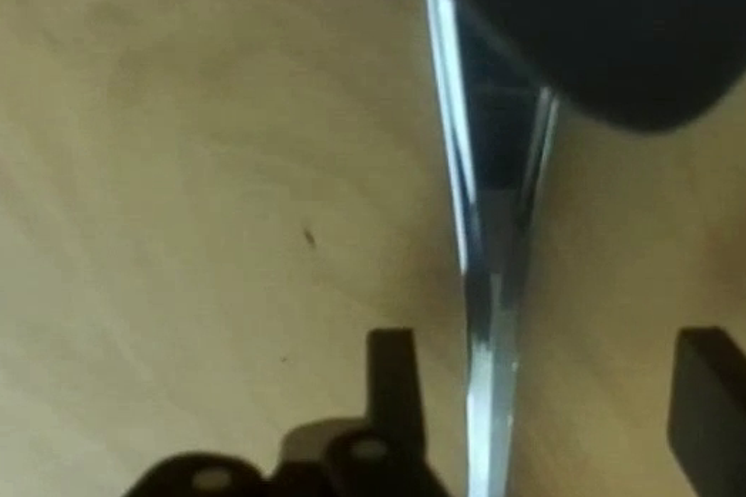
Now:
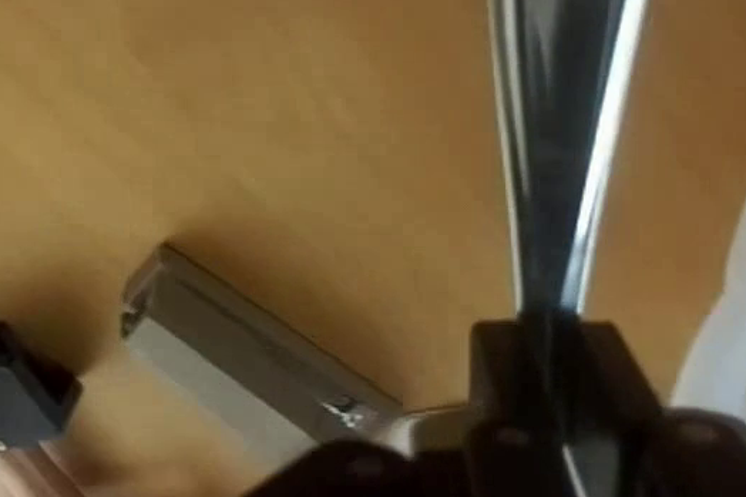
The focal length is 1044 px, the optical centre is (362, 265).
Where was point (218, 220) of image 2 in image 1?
out of view
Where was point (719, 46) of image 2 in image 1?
out of view
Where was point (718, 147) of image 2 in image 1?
out of view
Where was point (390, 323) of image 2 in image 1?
out of view
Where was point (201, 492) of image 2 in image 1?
out of view
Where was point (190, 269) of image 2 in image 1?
out of view
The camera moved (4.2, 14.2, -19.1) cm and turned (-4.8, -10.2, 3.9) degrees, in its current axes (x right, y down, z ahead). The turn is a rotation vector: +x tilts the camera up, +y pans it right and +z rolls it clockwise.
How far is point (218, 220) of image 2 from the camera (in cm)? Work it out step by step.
Same point in image 1: out of view, so can't triangulate
Depth ≈ 46.2 cm
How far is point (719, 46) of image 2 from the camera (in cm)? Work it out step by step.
Same point in image 1: out of view, so can't triangulate
Depth ≈ 38.8 cm
